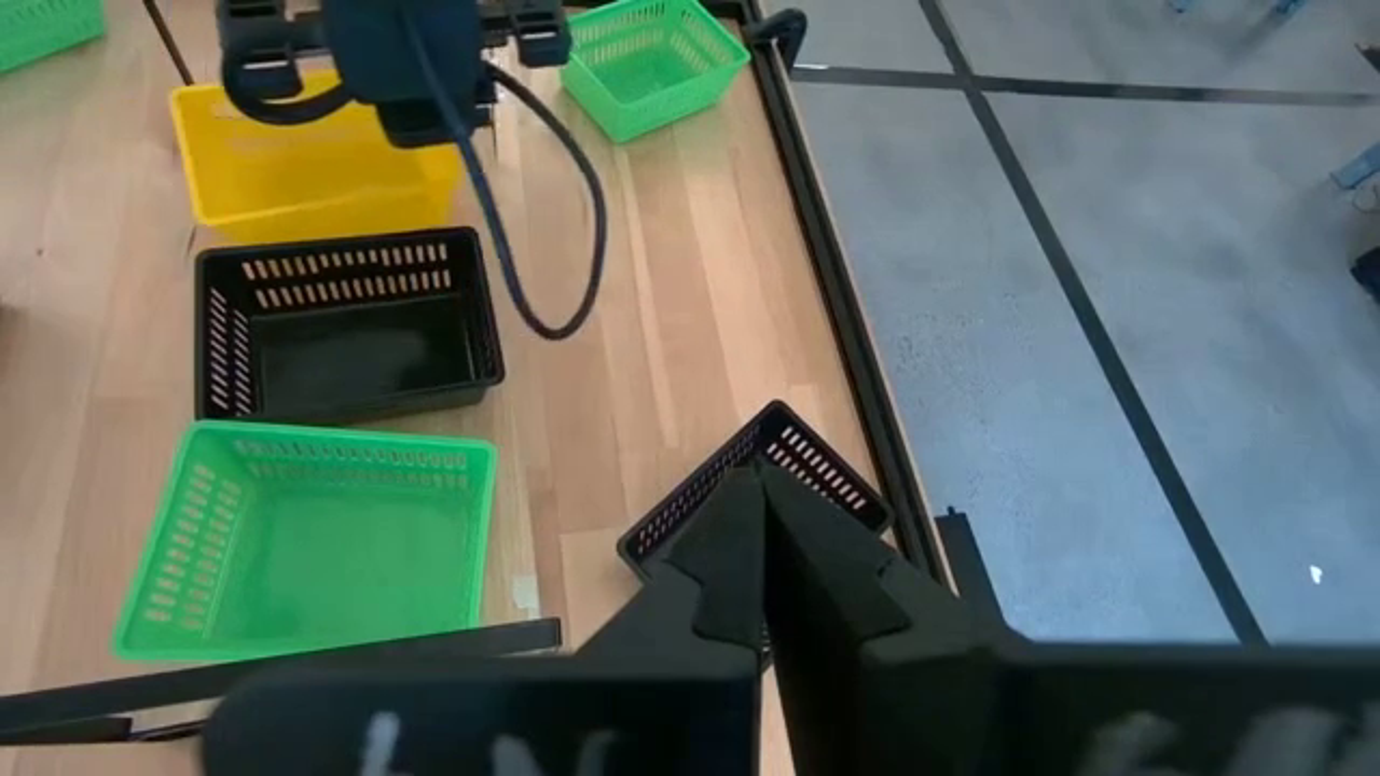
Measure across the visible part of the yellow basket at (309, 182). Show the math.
Actual size ≈ 17.8 cm
Edge pixels: (185, 159), (450, 192)
Size in pixels = √((450 − 185)² + (192 − 159)²) = 267 px
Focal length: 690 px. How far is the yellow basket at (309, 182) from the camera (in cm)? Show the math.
Distance from the camera = focal length × actual size / size in pixels = 690 × 17.8 / 267 = 46.0 cm
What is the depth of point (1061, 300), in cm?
177.4
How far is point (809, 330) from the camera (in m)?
0.572
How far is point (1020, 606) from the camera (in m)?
1.376
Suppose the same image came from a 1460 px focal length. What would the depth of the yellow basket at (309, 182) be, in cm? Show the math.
Distance from the camera = focal length × actual size / size in pixels = 1460 × 17.8 / 267 = 97.3 cm
